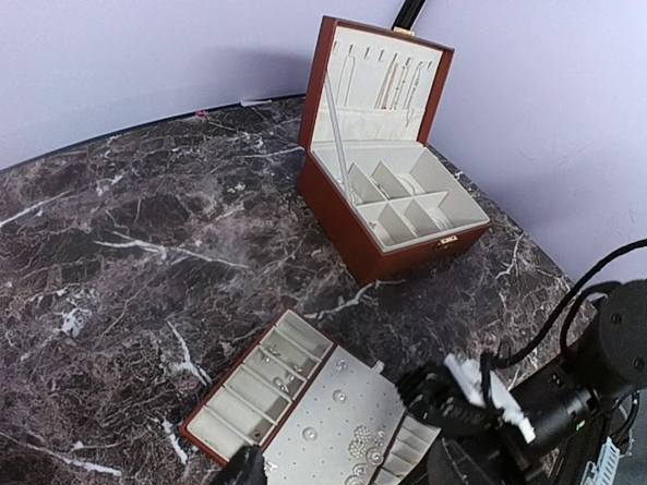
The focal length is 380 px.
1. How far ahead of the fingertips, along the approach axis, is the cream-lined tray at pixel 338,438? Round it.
Around 0.14 m
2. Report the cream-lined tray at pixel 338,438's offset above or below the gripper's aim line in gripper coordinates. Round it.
Down 0.16 m
